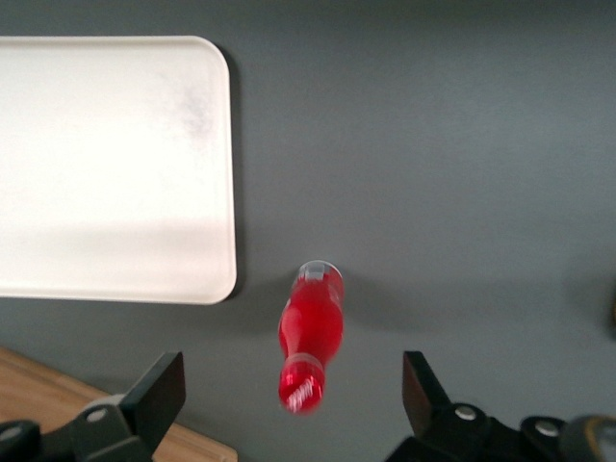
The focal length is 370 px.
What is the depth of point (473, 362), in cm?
41.2
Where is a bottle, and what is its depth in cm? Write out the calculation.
Position in the image: (311, 320)
Edge pixels: (279, 337), (341, 337)
Size in pixels = 341 − 279 = 62 px
True size ≈ 4.7 cm
Depth = focal length × true size ÷ size in pixels = 370 × 4.7 ÷ 62 = 28.0 cm
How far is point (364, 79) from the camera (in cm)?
35.4
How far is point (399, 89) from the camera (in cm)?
35.4
